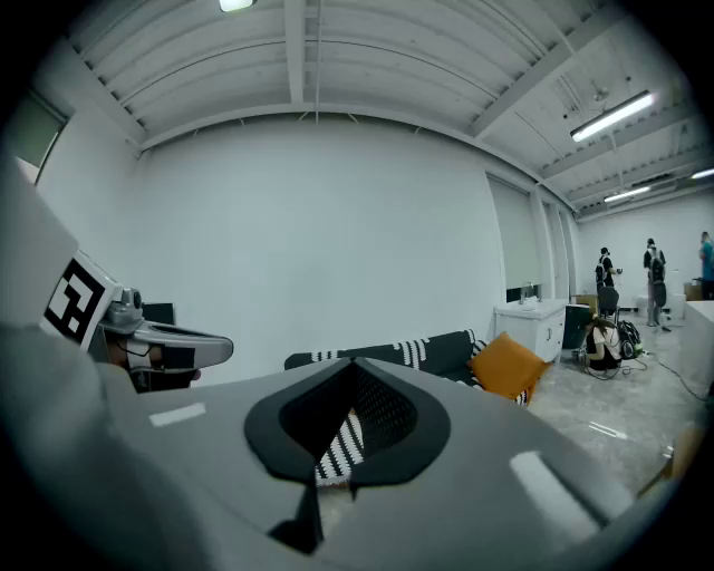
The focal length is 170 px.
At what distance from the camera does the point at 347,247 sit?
1228 mm

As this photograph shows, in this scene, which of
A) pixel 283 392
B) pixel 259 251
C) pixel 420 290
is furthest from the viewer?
pixel 420 290

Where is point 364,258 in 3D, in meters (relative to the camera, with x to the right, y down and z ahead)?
(0.047, -0.159, 1.248)

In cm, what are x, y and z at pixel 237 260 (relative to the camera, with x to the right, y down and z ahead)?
(-86.8, -13.8, 106.4)

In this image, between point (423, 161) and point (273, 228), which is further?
point (423, 161)

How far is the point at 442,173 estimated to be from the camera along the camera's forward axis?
1453 millimetres

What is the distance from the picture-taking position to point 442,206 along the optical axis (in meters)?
1.418

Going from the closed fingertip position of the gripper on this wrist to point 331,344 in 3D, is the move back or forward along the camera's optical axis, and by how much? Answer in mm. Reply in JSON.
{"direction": "forward", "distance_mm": 1059}

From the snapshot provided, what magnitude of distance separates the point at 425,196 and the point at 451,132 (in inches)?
36.59

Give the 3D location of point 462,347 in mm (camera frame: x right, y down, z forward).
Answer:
(889, 579, 1254)

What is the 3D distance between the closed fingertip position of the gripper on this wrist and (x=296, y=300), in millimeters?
1117

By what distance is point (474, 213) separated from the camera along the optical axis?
1.498 metres

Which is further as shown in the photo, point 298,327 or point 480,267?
point 480,267

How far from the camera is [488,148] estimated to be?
4.809ft

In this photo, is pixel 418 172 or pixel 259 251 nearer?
pixel 259 251

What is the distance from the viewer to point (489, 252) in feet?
4.931

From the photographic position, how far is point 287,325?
1112 mm

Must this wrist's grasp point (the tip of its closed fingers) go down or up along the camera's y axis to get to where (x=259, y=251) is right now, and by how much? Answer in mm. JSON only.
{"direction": "up", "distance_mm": 254}

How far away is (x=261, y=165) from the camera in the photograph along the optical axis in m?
1.123

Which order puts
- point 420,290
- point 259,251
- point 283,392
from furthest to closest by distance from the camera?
point 420,290 → point 259,251 → point 283,392

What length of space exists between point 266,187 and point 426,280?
148.3cm

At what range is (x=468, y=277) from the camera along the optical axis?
4.676 feet

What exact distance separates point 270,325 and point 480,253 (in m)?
1.966

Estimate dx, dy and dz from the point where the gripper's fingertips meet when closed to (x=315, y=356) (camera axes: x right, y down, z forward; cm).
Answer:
(-28.7, 47.6, 98.2)

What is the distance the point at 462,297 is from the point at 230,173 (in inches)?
89.95

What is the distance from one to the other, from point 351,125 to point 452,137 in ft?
4.116

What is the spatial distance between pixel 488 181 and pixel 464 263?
123.1 centimetres
